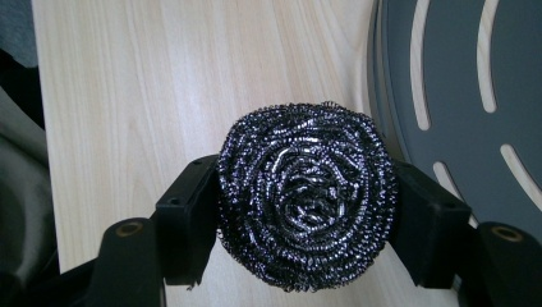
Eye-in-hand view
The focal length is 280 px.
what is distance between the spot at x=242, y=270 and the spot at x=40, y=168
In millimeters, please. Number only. 268
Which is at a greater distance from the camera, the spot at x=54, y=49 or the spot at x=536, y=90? spot at x=54, y=49
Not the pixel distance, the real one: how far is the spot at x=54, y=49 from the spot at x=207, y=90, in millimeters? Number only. 134
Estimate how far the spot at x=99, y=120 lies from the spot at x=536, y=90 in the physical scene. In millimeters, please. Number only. 293
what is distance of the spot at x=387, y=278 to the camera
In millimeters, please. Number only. 168
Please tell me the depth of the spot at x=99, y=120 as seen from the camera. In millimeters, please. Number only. 207
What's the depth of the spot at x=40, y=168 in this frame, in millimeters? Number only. 300
